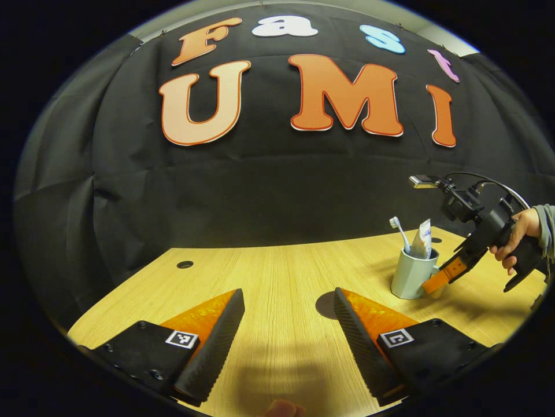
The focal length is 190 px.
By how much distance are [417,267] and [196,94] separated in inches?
29.35

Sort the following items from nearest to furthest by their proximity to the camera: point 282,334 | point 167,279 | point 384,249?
point 282,334 < point 167,279 < point 384,249

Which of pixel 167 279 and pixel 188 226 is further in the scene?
pixel 188 226

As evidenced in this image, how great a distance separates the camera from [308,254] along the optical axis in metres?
0.552

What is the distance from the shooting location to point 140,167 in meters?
0.497

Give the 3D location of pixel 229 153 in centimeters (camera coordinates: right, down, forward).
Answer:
(-14.1, -18.0, 50.3)

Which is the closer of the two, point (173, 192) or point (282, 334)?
point (282, 334)

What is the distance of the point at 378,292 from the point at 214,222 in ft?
1.702

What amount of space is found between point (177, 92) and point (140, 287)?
0.663 meters

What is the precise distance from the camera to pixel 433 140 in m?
0.465

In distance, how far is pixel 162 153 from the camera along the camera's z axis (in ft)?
1.627

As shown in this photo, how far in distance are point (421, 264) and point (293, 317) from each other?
0.850ft

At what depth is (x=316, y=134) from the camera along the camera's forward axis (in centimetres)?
48.5

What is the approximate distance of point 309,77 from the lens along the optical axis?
1.345 ft

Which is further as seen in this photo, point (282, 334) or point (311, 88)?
point (311, 88)

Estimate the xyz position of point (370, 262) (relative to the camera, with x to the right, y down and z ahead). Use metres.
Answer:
(0.271, 0.179, 0.469)

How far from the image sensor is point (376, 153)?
50.5cm

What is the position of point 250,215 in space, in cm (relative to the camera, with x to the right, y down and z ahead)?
(-8.5, 2.5, 56.5)

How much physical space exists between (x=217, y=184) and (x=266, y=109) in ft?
0.945

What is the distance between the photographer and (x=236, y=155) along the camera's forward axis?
50.5 cm

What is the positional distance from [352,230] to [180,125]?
691 mm

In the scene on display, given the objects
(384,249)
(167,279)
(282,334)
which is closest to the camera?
(282,334)

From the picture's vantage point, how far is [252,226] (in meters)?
0.579
